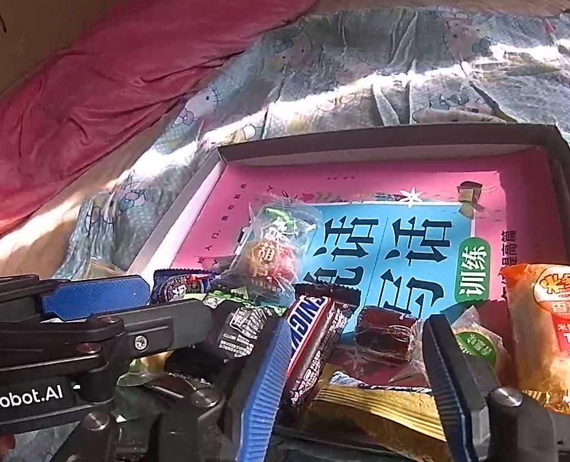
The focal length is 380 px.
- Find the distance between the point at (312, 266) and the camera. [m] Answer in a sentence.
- The point at (312, 266) is at a depth of 0.245 m.
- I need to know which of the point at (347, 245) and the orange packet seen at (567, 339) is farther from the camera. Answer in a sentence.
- Between the point at (347, 245) and the orange packet seen at (567, 339), the greater distance from the camera belongs to the point at (347, 245).
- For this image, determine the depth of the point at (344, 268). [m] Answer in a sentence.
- In camera coordinates, the point at (344, 268) has a depth of 0.232 m.
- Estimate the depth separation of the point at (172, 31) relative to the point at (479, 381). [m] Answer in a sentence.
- Relative to the point at (479, 381), the point at (172, 31) is further back by 0.587 m.
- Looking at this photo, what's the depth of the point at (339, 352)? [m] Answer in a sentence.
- The point at (339, 352) appears at a camera distance of 0.190 m.
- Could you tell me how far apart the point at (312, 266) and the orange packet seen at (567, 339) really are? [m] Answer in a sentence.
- A string stretched from the point at (312, 266) to the orange packet seen at (567, 339) would measure 0.162 m.
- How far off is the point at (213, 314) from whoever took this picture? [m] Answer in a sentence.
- The z-distance from the camera to the point at (213, 314) is 0.188 m.
